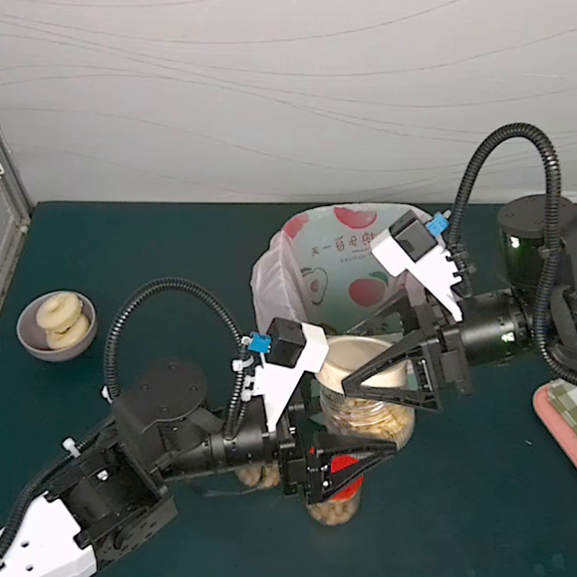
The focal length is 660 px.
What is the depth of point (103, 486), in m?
0.528
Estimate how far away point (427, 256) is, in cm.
52.6
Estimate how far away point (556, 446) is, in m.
0.931
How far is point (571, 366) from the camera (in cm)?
49.1
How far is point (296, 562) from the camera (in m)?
0.823
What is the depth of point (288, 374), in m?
0.545
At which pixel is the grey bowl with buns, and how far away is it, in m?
(55, 325), 0.983 m
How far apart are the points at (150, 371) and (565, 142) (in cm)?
92.7
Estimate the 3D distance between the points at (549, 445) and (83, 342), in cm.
69.4
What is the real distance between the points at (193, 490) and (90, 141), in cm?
75.4
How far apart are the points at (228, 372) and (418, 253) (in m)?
0.180
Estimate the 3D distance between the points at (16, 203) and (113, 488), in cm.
85.2
